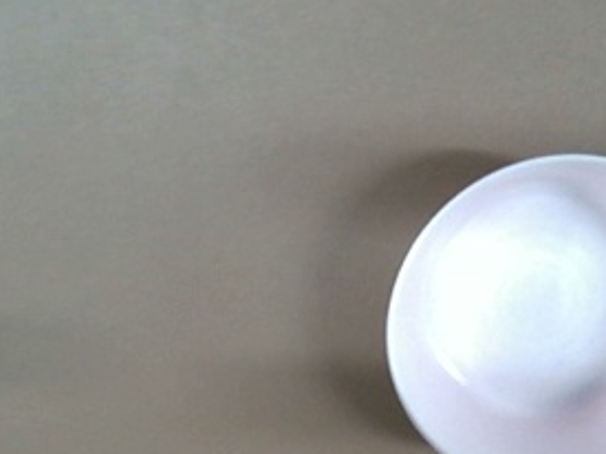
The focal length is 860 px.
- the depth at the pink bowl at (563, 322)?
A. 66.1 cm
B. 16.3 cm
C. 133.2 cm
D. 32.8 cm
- D
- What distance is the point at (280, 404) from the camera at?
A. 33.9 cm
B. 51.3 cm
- A
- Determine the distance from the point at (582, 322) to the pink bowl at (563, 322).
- 0.8 cm
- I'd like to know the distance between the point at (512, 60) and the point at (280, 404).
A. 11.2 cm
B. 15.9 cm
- B
